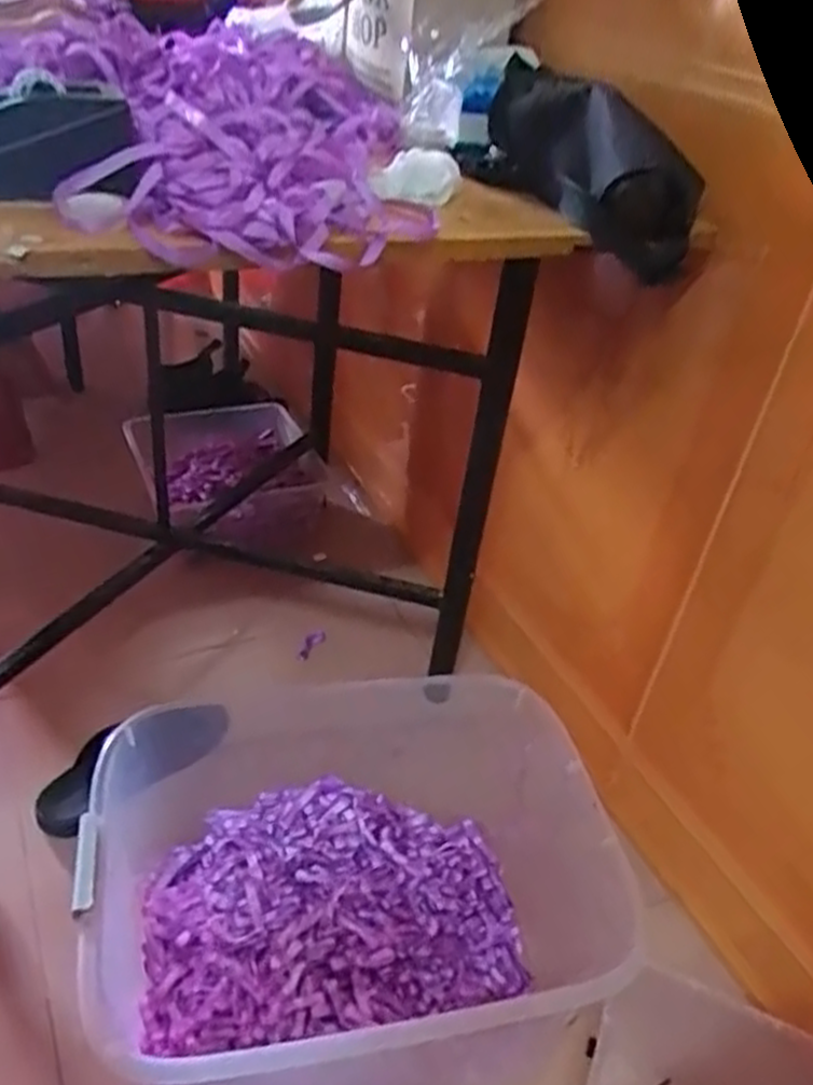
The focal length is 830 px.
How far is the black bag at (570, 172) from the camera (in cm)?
72.9
